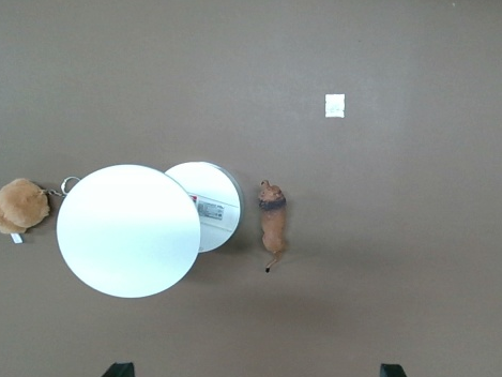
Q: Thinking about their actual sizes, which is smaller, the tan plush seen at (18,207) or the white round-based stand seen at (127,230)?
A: The tan plush.
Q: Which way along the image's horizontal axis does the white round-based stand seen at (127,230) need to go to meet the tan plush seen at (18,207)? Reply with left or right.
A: Left.
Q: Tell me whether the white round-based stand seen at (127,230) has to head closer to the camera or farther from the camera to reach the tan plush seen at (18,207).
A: Farther.
